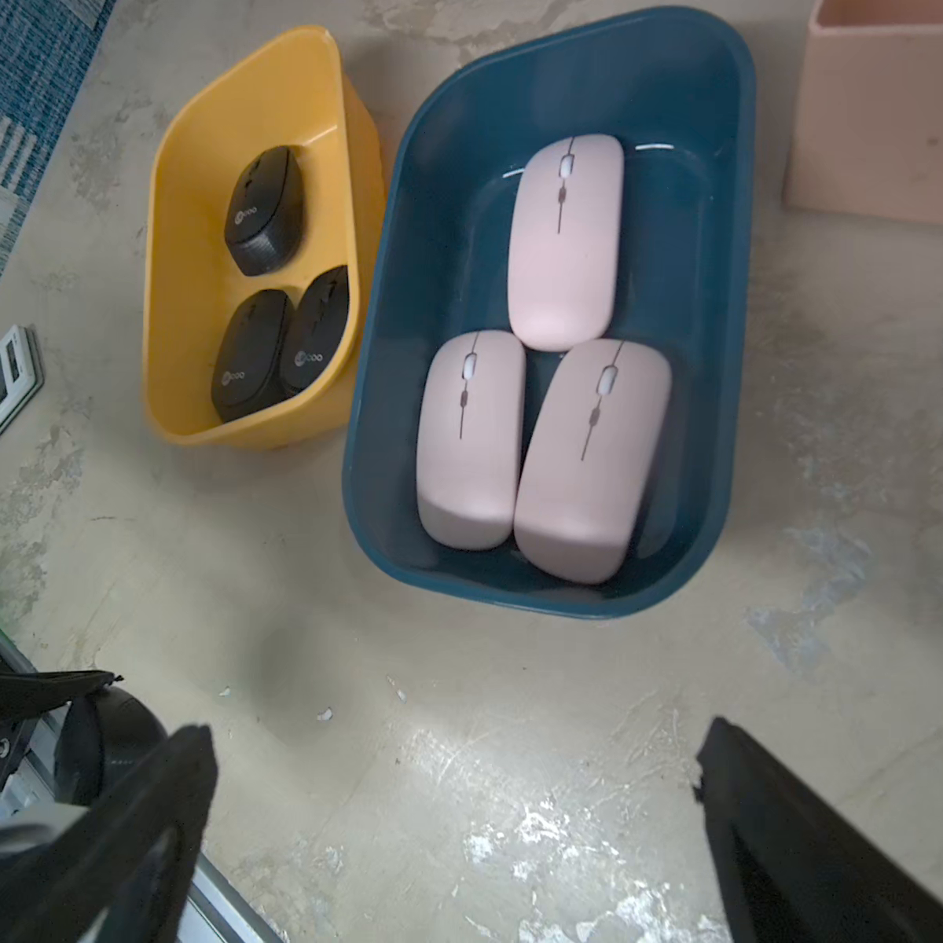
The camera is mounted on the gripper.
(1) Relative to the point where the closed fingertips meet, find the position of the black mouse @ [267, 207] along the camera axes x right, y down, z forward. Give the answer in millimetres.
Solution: -131, -220, 274
